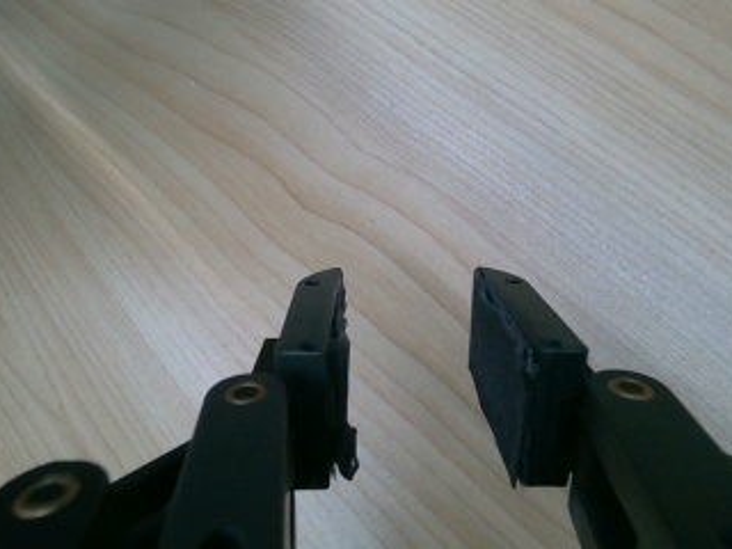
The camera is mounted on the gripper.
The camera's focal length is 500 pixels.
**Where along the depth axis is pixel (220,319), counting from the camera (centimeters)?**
Roughly 16.3 cm.

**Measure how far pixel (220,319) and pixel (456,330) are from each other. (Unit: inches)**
About 3.0 in apart.

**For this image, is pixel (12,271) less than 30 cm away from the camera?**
yes

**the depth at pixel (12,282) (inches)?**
The depth is 7.1 in.

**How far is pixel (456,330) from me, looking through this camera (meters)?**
Roughly 0.150 m from the viewpoint.

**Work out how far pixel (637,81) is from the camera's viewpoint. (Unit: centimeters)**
It's about 15.8 cm away.

